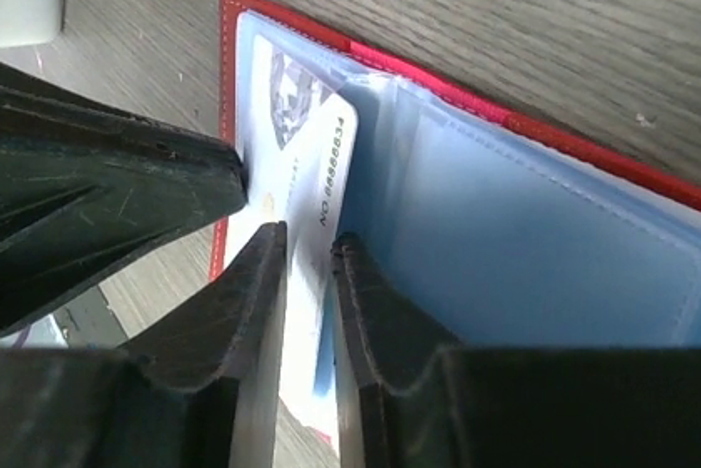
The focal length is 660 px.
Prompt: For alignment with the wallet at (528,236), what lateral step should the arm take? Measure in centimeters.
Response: right by 3.9 cm

